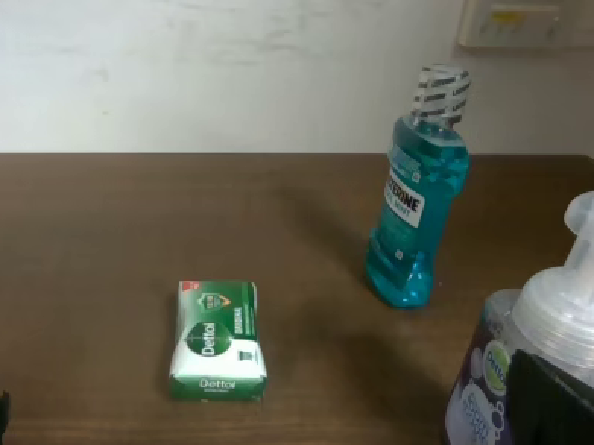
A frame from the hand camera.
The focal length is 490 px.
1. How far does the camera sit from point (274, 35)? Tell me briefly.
Close to 564 mm.
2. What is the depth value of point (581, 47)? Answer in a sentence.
Its depth is about 655 mm.
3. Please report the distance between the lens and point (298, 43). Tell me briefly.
Around 574 mm.
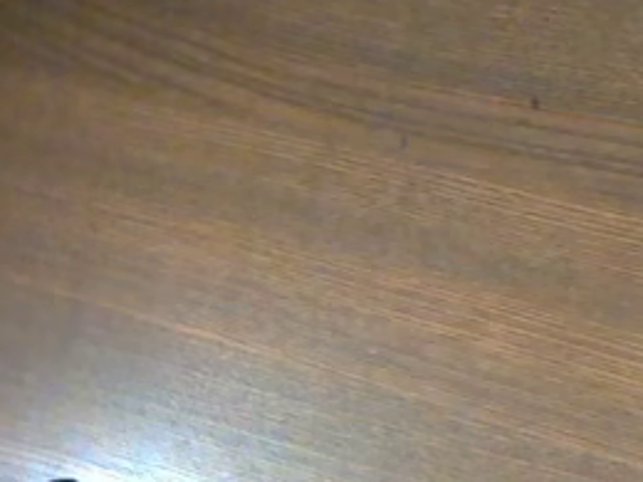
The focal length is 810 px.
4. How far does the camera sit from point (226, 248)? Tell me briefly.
Close to 375 mm.
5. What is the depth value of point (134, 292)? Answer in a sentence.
Its depth is about 394 mm.
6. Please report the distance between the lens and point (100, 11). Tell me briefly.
Around 411 mm.
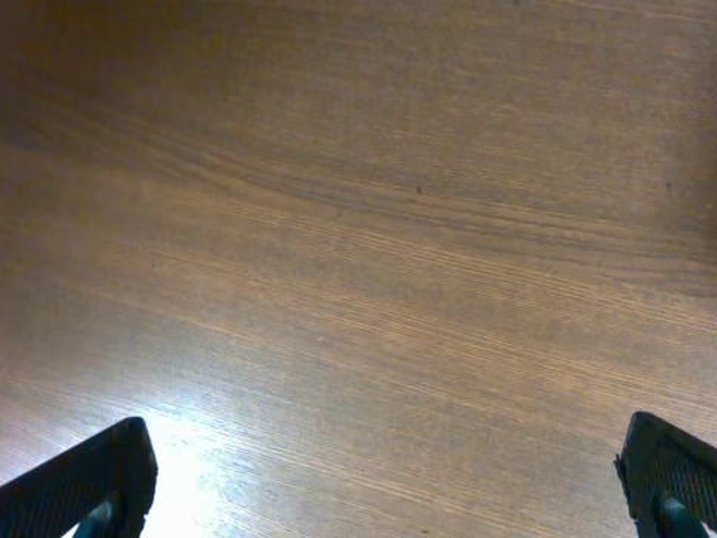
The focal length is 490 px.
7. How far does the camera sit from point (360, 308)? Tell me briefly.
Close to 336 mm.
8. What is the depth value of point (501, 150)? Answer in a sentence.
Its depth is about 316 mm.
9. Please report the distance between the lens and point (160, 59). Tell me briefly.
Around 397 mm.
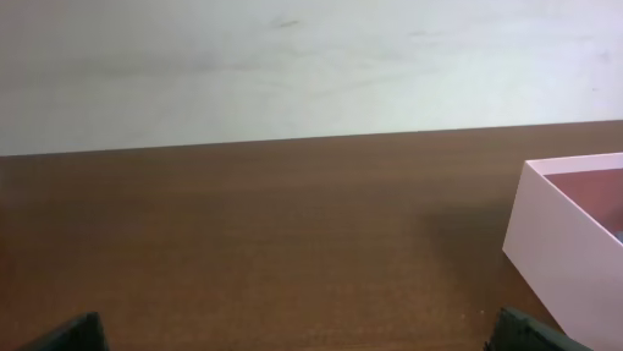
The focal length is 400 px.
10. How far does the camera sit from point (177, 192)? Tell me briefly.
Close to 501 mm.
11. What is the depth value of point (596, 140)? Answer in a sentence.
Its depth is about 557 mm.
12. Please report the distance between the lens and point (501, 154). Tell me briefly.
Around 538 mm.
